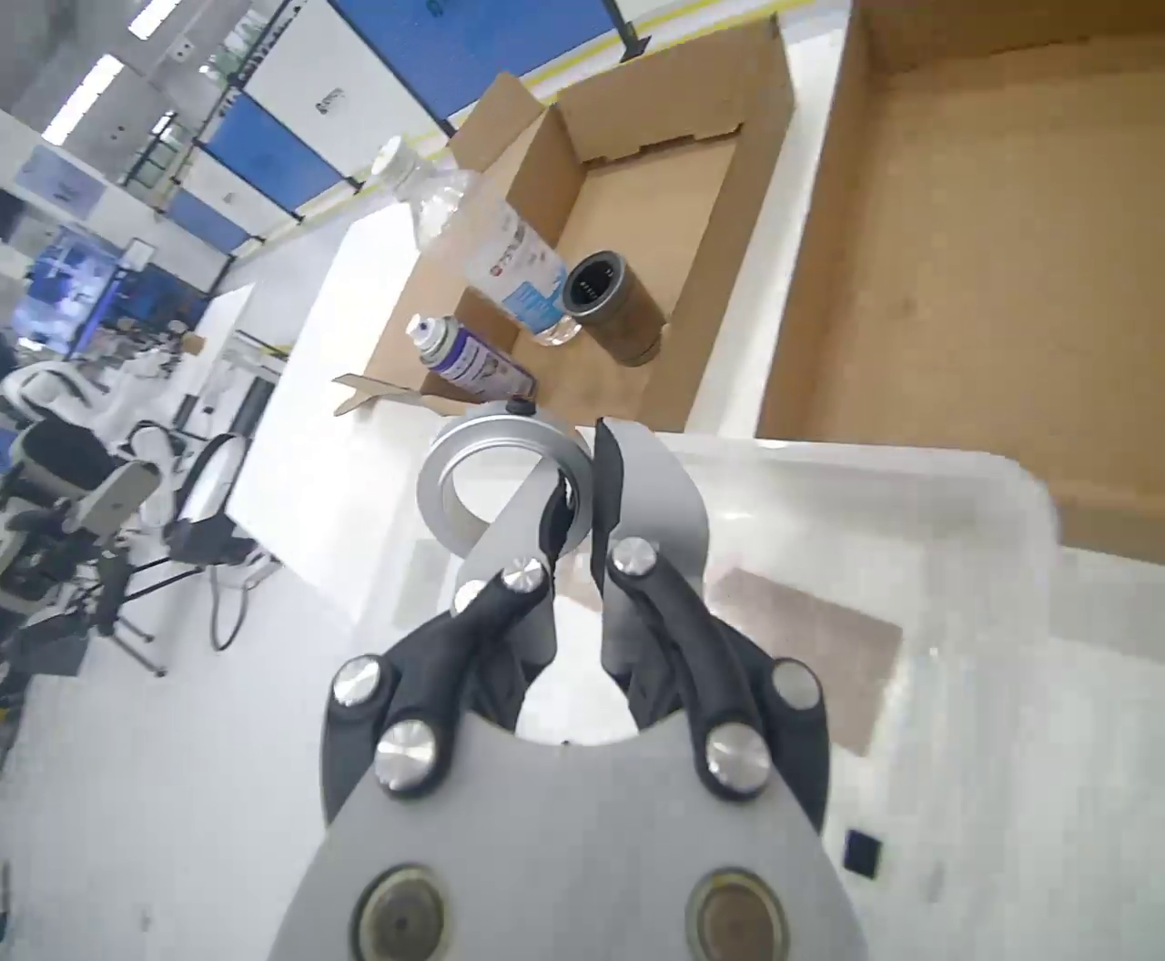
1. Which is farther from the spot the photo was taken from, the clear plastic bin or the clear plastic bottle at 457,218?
The clear plastic bottle.
